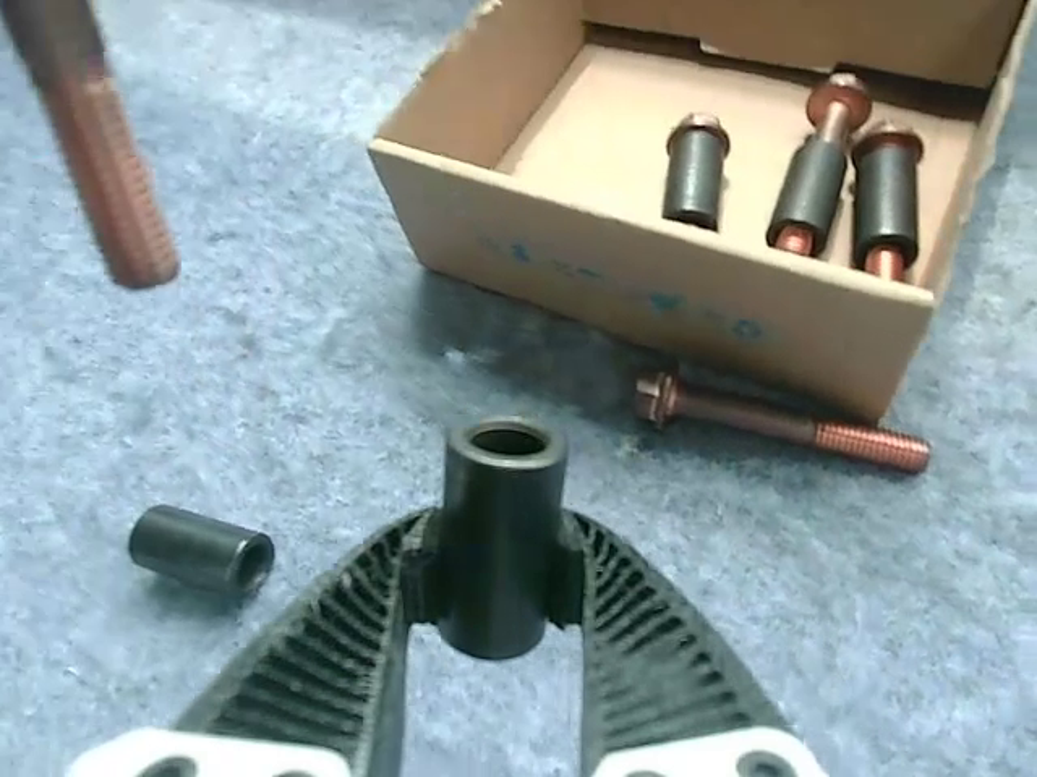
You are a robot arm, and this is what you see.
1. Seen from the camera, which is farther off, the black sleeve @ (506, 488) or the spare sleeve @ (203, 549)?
That's the spare sleeve.
